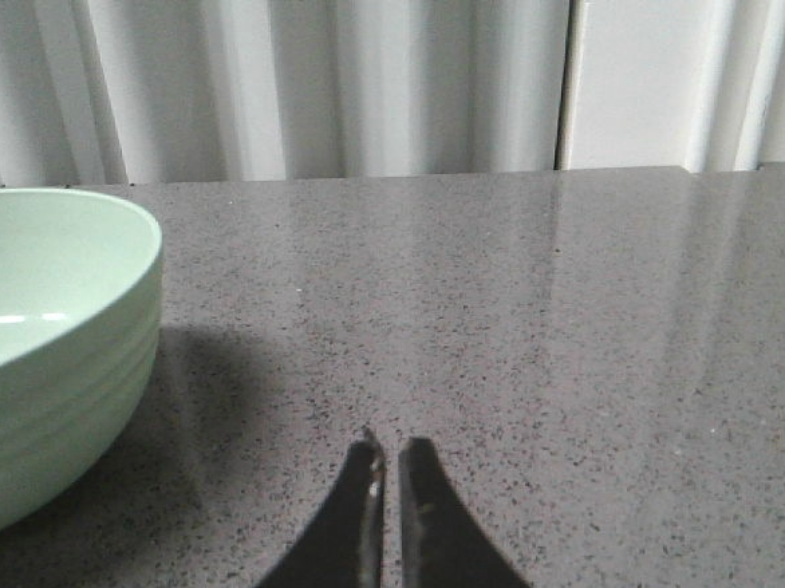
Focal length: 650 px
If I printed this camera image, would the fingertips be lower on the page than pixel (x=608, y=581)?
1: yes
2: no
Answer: 2
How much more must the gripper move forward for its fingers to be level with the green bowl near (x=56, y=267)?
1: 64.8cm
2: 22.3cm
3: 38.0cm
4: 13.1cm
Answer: 2
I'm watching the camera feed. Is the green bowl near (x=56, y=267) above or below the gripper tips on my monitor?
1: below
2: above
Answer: 2
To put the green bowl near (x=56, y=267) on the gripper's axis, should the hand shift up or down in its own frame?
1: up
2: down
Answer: 2
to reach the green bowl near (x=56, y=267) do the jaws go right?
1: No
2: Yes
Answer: 1
